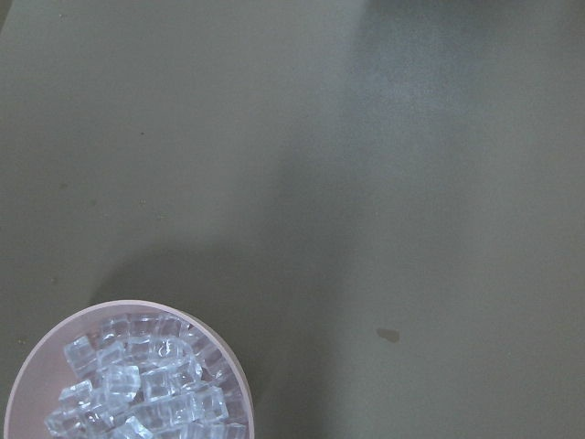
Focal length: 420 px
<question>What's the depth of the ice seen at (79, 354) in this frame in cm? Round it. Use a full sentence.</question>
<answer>From the lens, the ice seen at (79, 354) is about 36 cm away.</answer>
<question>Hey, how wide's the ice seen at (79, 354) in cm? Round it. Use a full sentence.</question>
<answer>The ice seen at (79, 354) is roughly 2 cm across.</answer>
